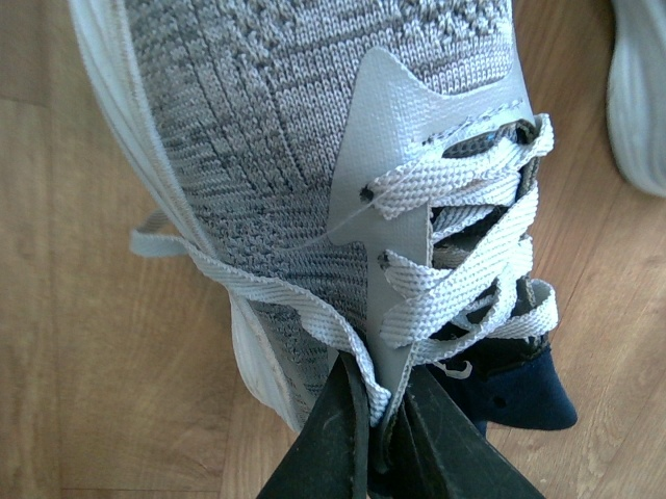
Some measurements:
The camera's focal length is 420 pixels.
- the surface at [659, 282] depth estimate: 318mm
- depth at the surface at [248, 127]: 74mm
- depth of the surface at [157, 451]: 296mm
